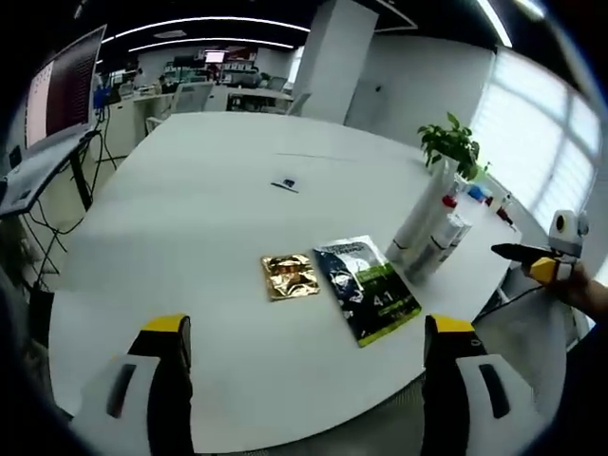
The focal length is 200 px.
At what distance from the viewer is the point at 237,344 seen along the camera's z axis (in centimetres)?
16.7

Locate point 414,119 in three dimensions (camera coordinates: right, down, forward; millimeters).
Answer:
(1525, -1553, 2275)

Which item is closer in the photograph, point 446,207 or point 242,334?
point 242,334

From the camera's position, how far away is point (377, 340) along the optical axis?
20.1 centimetres

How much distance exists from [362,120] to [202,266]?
3.67m

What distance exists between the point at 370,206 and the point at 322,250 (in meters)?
0.20

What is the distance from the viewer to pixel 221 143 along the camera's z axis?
0.51 meters

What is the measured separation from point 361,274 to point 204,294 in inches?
8.04

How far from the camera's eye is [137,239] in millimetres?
213

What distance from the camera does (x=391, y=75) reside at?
2.36 metres

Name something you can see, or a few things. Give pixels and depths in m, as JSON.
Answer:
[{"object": "gold foil sachet", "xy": [290, 275], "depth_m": 0.246}, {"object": "green sachet", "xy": [368, 288], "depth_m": 0.253}, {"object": "table", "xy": [190, 199], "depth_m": 0.305}]

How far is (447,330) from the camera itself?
70 mm

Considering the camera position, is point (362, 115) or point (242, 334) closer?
point (242, 334)

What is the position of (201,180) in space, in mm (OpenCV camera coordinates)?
(-211, -93, 352)

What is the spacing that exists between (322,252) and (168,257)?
0.21 metres

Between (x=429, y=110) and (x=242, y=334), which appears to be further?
(x=429, y=110)

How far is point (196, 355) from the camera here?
0.470ft

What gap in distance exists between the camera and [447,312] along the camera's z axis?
0.25m
